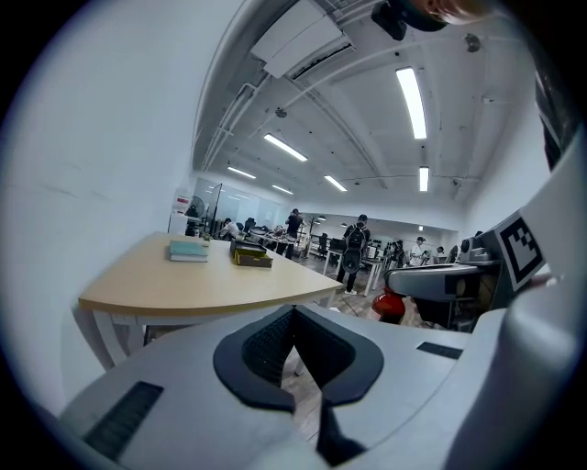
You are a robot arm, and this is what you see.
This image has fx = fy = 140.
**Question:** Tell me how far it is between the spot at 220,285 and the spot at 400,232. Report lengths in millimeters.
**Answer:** 5840

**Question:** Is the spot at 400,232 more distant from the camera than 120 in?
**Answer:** yep

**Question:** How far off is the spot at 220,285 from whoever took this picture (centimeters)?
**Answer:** 43.7

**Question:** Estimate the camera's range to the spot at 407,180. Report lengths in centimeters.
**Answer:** 367.0

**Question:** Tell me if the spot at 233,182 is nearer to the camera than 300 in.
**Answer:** yep

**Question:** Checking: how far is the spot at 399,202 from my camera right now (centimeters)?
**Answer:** 432.7

